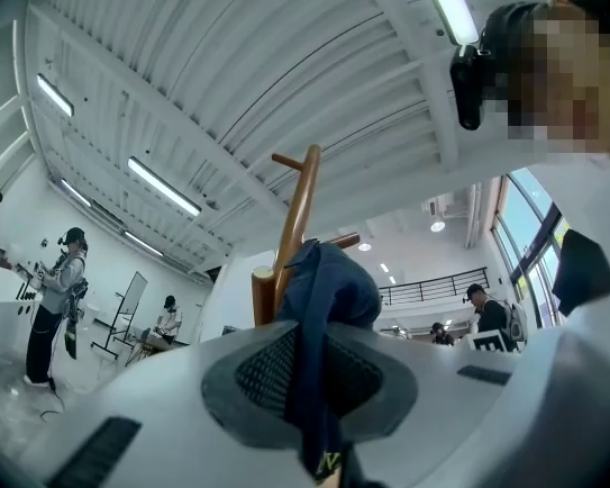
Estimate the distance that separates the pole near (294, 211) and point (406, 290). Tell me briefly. Looks like 820 cm.
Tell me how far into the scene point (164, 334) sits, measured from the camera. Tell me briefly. Roughly 271 cm.
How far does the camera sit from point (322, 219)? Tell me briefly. Roughly 213 cm from the viewpoint.
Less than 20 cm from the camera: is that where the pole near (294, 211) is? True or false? false
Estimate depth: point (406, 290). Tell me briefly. Roughly 679 cm from the viewpoint.
